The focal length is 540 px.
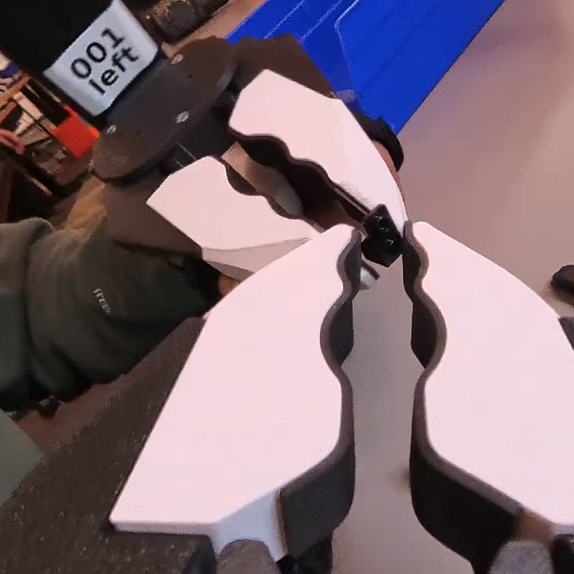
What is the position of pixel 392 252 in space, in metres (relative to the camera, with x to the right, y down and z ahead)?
(0.030, -0.010, 0.141)

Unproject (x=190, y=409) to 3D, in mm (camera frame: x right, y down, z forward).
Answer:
(-13, 17, 83)

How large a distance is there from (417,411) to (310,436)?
1.6cm

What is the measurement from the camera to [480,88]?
390 millimetres

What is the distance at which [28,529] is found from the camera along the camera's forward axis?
71mm

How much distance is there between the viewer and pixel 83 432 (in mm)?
82

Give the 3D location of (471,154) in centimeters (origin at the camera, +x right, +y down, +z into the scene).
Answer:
(12.7, -9.1, 34.3)

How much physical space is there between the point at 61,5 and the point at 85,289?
0.708 feet

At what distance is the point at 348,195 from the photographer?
0.147 meters

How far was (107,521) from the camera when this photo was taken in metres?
0.070

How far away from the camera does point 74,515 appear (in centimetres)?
7.1

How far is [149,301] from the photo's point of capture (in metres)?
0.363

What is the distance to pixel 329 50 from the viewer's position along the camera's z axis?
590 mm

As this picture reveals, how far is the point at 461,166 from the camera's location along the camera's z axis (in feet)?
1.123
